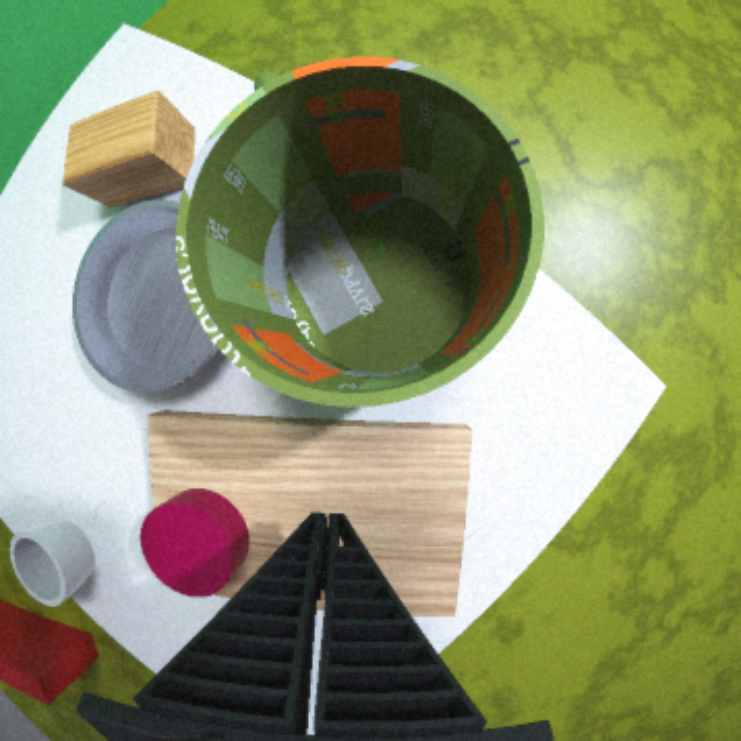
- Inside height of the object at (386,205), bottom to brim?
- 10.1 cm
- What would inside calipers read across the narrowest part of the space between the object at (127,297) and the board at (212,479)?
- 1.2 cm
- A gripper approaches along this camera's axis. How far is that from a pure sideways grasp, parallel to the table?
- 85 deg
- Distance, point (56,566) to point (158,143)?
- 23.0 cm
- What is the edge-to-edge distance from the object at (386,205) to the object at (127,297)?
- 1.8 cm
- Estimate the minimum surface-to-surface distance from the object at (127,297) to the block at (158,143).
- 1.3 cm
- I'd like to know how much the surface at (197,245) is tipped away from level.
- 89 deg
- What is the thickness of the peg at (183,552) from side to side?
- 4.8 cm
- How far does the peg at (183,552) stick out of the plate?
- 2.4 cm
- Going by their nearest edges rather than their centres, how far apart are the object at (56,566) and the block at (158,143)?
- 19.2 cm
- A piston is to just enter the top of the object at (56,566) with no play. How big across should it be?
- 4.2 cm
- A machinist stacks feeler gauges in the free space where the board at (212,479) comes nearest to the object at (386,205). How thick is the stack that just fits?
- 2.0 cm
